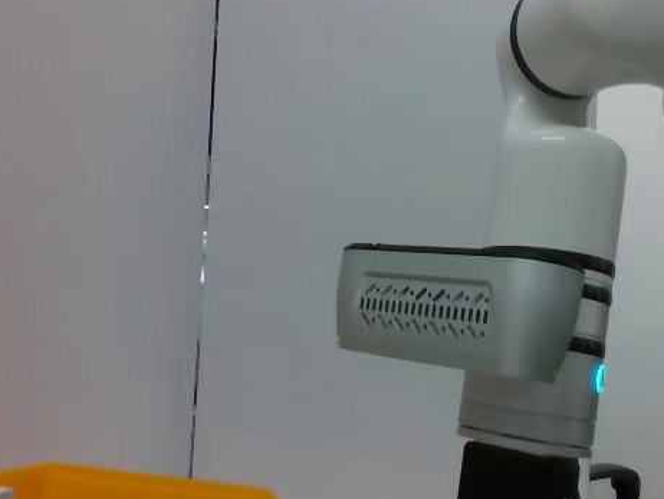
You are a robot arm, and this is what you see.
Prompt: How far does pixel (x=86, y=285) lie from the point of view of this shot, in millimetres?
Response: Around 750 mm.

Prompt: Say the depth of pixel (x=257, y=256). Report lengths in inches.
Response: Around 35 in.

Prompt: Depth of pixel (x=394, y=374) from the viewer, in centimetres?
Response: Around 84 cm.

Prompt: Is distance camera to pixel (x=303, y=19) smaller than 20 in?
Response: No.

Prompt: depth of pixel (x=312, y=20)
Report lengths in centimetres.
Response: Around 91 cm.

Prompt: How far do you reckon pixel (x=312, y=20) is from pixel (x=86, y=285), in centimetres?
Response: Around 36 cm.

